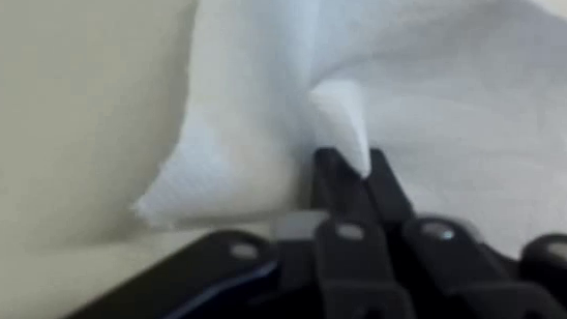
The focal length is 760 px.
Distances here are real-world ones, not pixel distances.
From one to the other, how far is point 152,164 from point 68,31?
0.115ft

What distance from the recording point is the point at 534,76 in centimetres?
17.0

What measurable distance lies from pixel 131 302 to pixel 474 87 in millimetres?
96

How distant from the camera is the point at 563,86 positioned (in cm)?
17.4

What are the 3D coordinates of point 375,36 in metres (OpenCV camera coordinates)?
(0.019, -0.025, 0.158)

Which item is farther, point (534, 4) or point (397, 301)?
point (534, 4)

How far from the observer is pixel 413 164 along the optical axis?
17.0 centimetres

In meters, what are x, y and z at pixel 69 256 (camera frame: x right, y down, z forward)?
(-0.049, 0.022, 0.172)

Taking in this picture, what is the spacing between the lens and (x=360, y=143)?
0.526 ft

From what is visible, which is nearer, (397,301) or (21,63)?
(397,301)

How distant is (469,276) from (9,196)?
10.2cm

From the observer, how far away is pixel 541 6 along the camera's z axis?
174mm

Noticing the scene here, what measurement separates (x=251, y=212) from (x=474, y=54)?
5.9 centimetres

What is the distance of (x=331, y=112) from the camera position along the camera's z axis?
159 millimetres

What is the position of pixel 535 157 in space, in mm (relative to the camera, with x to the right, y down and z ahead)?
(56, -1, 177)

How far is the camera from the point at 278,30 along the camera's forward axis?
0.522 ft

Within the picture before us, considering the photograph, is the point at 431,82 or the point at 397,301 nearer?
the point at 397,301

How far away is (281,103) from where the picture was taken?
0.163 meters

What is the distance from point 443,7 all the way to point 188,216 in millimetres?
71

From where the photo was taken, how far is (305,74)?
161 millimetres
